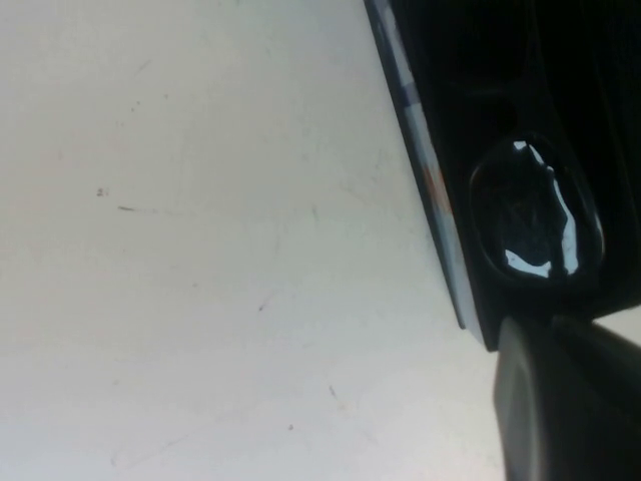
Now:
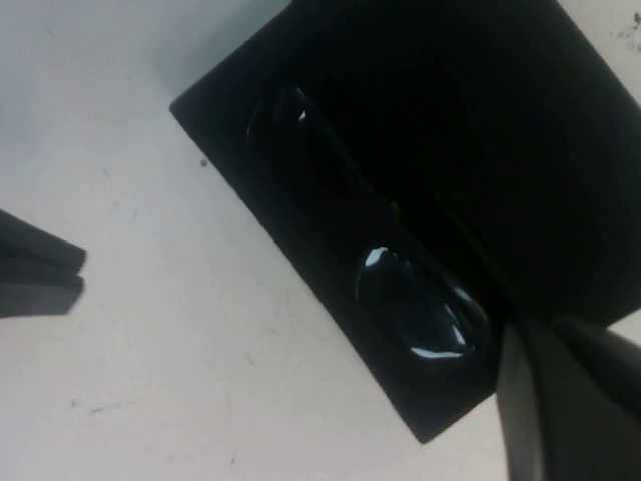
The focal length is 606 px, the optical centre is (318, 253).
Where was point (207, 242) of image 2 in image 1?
[313, 65]
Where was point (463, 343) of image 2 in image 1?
[552, 266]
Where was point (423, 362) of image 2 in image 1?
[507, 271]
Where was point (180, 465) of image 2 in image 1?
[203, 295]
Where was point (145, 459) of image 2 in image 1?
[166, 277]
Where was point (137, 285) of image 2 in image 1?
[216, 85]
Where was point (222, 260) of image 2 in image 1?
[323, 92]
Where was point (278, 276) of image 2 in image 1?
[379, 132]
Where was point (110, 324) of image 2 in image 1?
[170, 118]
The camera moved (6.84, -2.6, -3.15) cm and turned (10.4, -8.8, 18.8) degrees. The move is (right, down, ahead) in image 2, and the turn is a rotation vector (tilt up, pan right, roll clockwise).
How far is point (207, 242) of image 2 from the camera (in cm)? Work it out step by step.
Same point in image 1: (313, 65)
Lens distortion: small
With the camera's turn undone = (313, 65) rotated by (-10.4, 8.8, -18.8) degrees = (363, 174)
Disparity in x = 363 - 207 = 156 px
Pixels from centre = 363 - 318 = 45 px
Depth = (focal length · move right - pixels from centre · move ahead) / disparity = (606 · 6.84 - 45 · (-3.15)) / 156 = (4145.04 - (-141.75)) / 156 = 4286.79 / 156 = 27.5 cm
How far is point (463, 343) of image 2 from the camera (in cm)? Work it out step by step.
Same point in image 1: (552, 266)
Lens distortion: small
With the camera's turn undone = (552, 266) rotated by (-10.4, 8.8, -18.8) degrees = (677, 281)
Disparity in x = 677 - 463 = 214 px
Pixels from centre = 677 - 318 = 359 px
Depth = (focal length · move right - pixels from centre · move ahead) / disparity = (606 · 6.84 - 359 · (-3.15)) / 214 = (4145.04 - (-1130.85)) / 214 = 5275.89 / 214 = 24.7 cm
